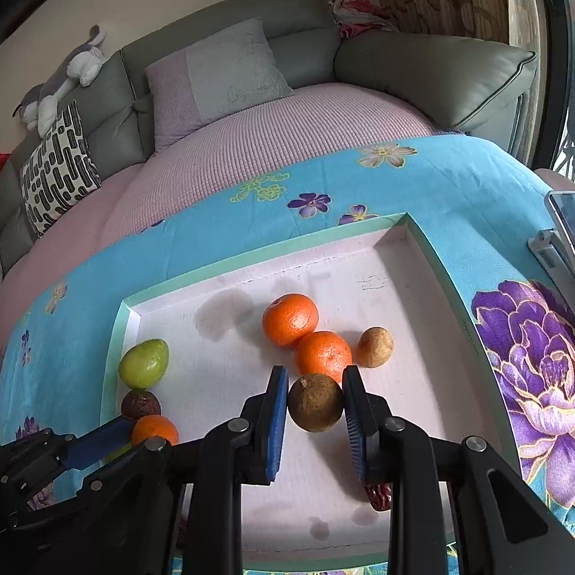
more distant: the tan fruit at <374, 347> or the round brown fruit at <316, 405> ... tan fruit
grip width for the tan fruit at <374, 347> (centimeters) ... 2.3
